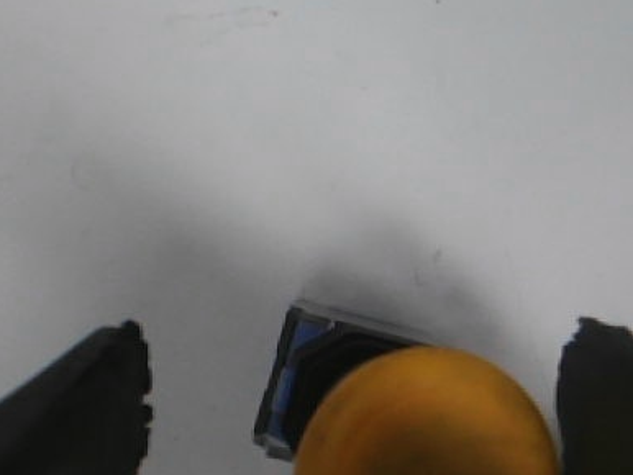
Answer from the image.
### How far back from the lens is point (396, 280)?
Options: 102.4cm | 33.3cm | 58.4cm | 19.0cm
19.0cm

### How far back from the lens is point (27, 243)?
Options: 9.5cm | 18.0cm
18.0cm

### How far back from the lens is point (473, 272)?
Options: 19.2cm | 9.3cm | 4.5cm | 39.8cm
19.2cm

### How far back from the lens is point (112, 108)?
Options: 39.3cm | 18.1cm
18.1cm

